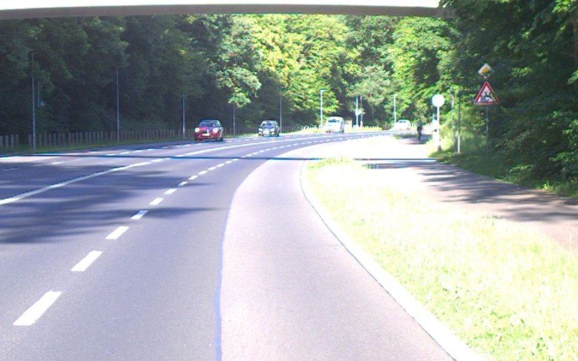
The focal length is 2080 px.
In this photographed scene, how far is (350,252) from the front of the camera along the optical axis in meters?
24.1

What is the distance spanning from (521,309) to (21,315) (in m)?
3.86

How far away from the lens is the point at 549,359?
13117mm

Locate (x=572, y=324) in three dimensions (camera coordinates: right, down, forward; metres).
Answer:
(1.97, 0.99, 14.57)

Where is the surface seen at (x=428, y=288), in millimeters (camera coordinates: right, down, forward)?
(1263, 971, 18940)

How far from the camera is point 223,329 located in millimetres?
14834

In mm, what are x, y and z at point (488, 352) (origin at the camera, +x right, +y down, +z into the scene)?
(1321, 1130, 13865)

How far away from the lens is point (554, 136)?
146 feet

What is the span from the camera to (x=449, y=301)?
56.7ft

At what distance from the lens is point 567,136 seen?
44.5 m

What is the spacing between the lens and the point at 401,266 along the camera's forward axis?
71.9 ft

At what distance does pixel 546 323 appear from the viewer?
49.0ft

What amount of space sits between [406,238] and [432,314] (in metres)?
9.18

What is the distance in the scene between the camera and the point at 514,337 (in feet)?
47.2

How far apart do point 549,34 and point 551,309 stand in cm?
2802
